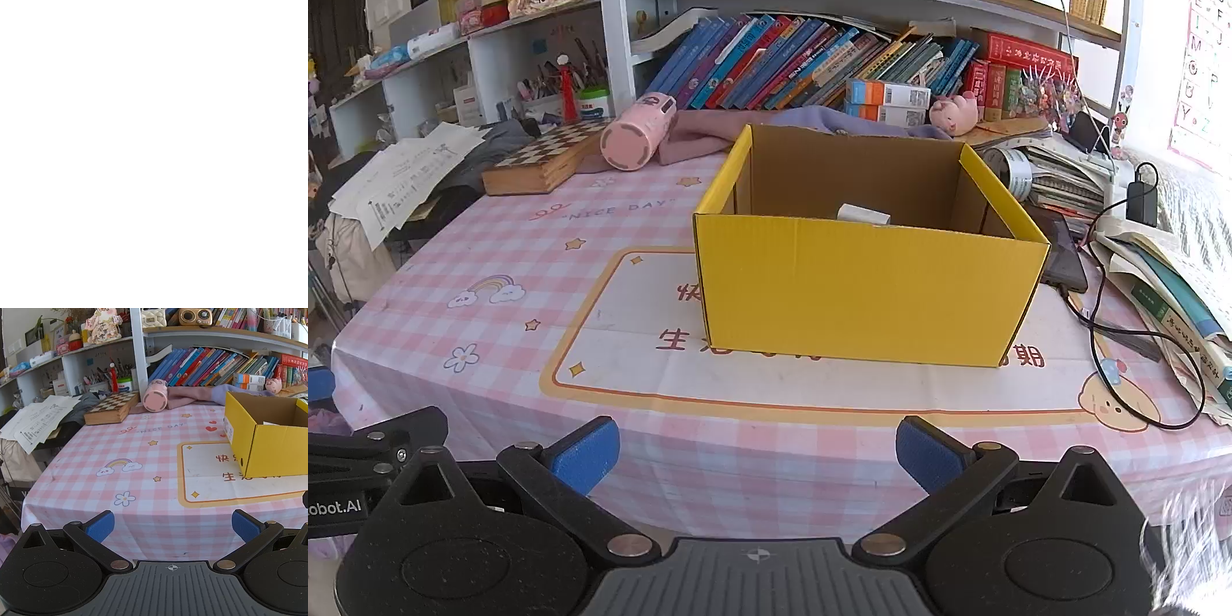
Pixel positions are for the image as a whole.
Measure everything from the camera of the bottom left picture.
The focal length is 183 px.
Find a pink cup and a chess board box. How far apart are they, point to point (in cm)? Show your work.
Pink cup: at (155, 399), depth: about 60.0 cm
Chess board box: at (112, 407), depth: about 58.0 cm
Gap in the image plane: about 15.1 cm
Depth gap = 60.0 - 58.0 = 2.0 cm
Straight-line distance = sqrt(gap in the image plane^2 + depth gap^2) = sqrt(15.1^2 + 2.0^2) = 15.2 cm
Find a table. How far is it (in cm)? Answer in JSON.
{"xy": [148, 455], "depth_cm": 42.5}
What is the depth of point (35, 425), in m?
0.583
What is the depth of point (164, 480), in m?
0.355
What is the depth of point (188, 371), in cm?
74.4
